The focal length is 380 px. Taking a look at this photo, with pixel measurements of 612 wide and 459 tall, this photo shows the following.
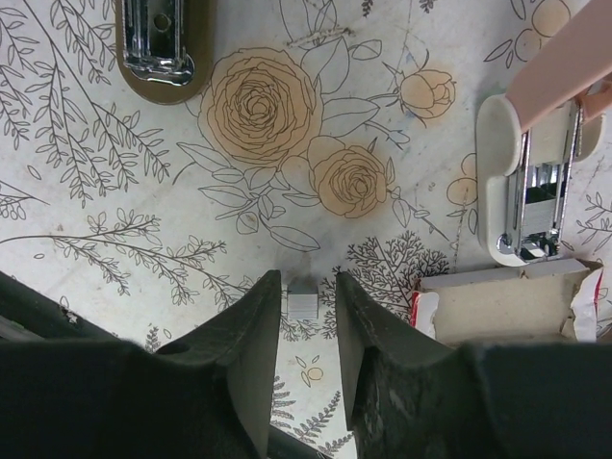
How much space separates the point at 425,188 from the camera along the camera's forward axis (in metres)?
0.14

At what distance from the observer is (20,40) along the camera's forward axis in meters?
0.12

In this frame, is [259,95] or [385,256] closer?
[259,95]

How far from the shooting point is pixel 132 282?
0.15 m

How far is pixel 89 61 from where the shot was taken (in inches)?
4.77

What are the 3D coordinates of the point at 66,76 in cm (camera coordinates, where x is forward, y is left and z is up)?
(12.3, 7.8, 5.0)

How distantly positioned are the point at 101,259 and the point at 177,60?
0.275 feet

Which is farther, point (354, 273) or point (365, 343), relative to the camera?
point (354, 273)

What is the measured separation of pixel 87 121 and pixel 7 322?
0.11 m

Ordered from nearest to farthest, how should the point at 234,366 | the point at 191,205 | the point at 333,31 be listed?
the point at 234,366 < the point at 333,31 < the point at 191,205

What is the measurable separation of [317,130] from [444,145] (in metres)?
0.05

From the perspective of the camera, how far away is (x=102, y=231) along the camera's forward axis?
143 mm

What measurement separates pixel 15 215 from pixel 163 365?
13.7 centimetres

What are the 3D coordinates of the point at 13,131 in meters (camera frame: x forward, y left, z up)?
(0.129, 0.100, 0.034)

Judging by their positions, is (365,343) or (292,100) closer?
(365,343)

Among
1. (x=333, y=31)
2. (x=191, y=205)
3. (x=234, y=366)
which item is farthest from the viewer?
(x=191, y=205)

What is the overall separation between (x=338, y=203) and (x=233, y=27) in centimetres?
6.8

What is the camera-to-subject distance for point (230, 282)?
0.15 meters

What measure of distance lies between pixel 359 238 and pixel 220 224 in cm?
5.3

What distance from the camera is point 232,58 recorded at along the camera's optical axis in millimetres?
122

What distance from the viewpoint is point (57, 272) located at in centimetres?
14.9

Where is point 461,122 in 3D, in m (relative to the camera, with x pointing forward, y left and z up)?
(0.131, -0.055, 0.037)

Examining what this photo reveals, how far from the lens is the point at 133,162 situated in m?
0.13
